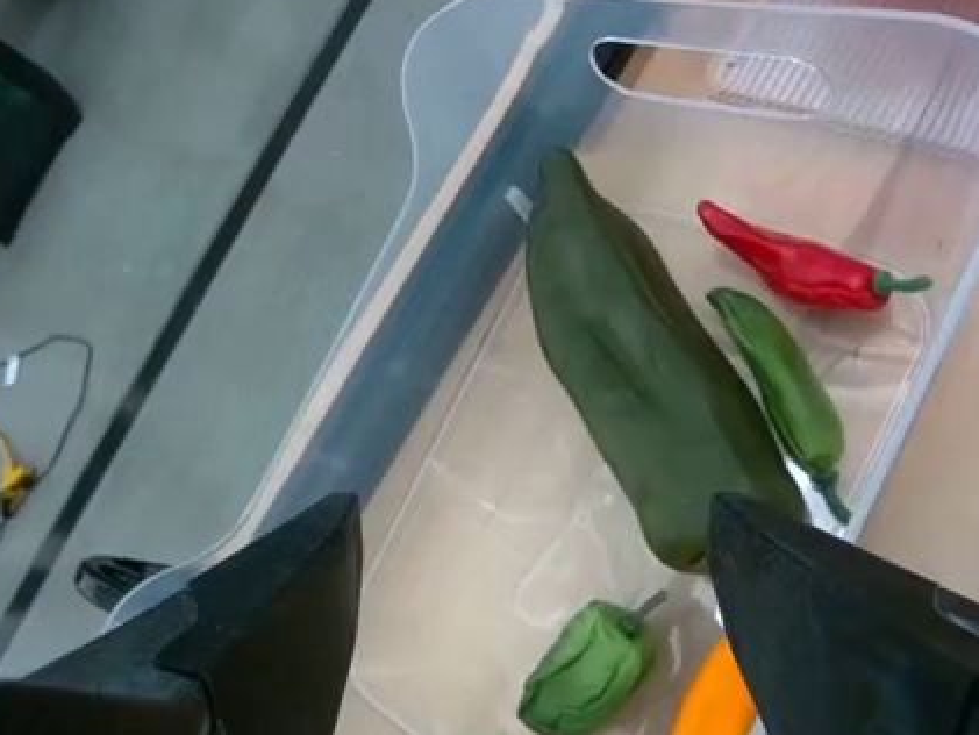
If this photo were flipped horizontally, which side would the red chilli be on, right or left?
Left
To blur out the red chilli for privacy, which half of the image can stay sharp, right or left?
Left
